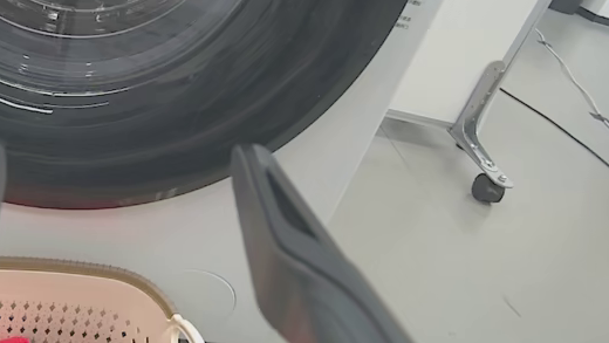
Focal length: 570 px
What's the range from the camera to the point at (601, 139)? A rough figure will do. 162 cm.
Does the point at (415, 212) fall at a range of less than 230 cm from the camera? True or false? True.
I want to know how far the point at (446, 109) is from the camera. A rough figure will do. 125 cm.
